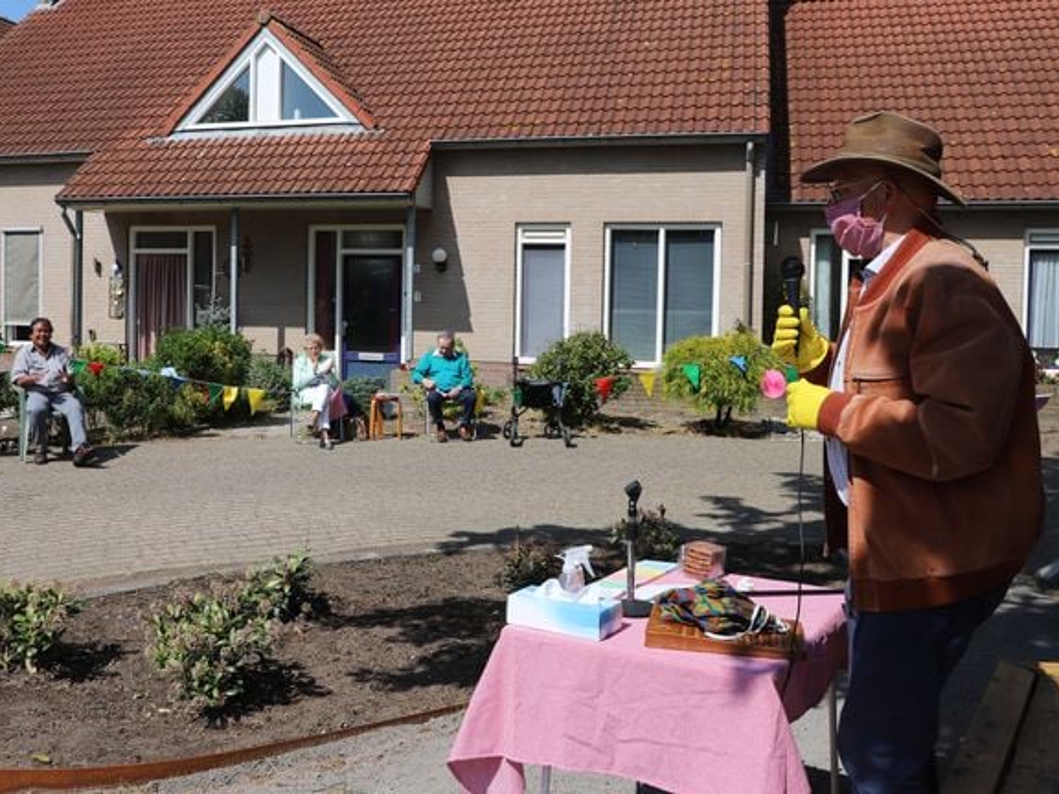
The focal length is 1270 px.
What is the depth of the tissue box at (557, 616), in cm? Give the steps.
Endpoints: (507, 598), (622, 620)
True size ≈ 35.8 cm
Size in pixels = √((622 - 507)² + (620 - 598)²) = 117 px
Depth = focal length × true size / size in pixels = 1270 × 35.8 / 117 = 388.6 cm
